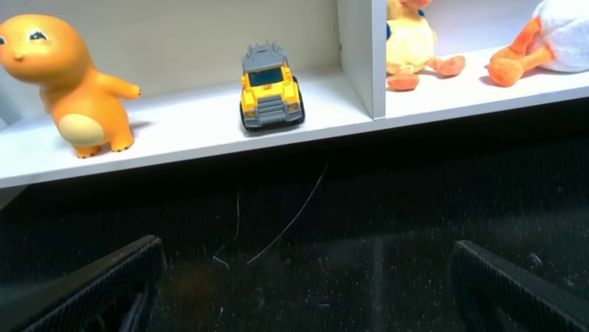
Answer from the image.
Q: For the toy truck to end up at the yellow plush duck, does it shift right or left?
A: Right.
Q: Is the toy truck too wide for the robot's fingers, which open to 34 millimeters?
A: Yep.
